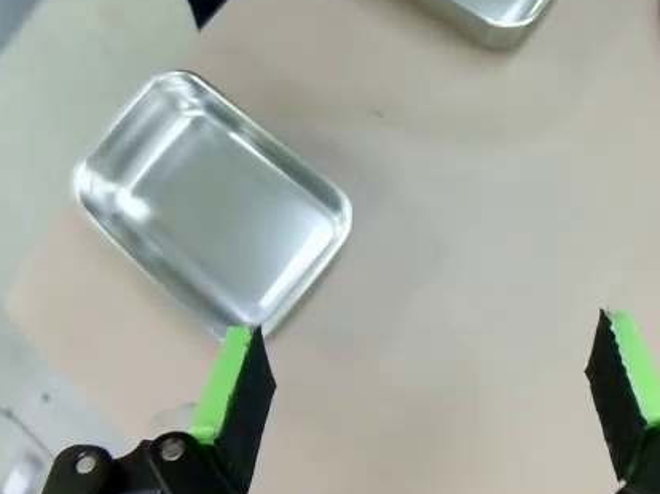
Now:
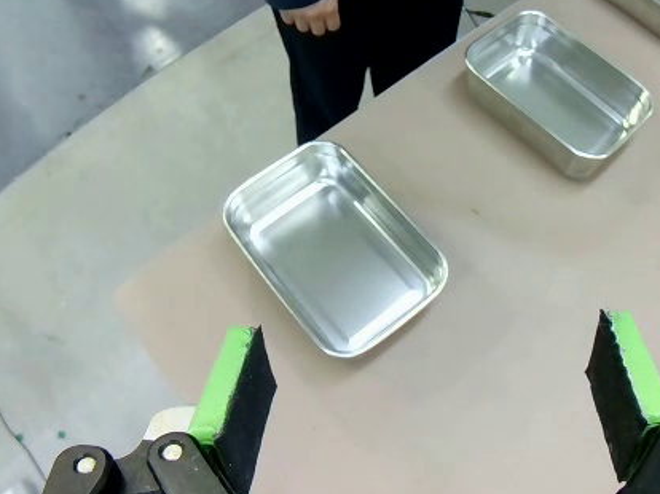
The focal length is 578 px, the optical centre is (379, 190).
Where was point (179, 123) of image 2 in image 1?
[82, 38]
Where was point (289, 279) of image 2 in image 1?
[174, 243]
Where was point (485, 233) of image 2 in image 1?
[394, 138]
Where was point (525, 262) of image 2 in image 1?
[449, 166]
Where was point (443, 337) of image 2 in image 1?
[364, 278]
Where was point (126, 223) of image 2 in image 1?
[53, 158]
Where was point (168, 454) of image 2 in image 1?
on the gripper
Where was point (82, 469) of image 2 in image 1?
on the gripper
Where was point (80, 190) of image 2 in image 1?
[0, 136]
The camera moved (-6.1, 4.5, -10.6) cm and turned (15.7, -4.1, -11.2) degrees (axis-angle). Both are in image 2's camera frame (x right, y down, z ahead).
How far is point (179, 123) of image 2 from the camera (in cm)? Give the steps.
Same point in image 1: (82, 38)
Lens distortion: too large to triangulate
Depth by eye ≈ 174.1 cm
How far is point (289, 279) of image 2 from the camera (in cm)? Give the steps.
Same point in image 1: (174, 243)
Lens distortion: too large to triangulate
Depth by eye ≈ 51.4 cm
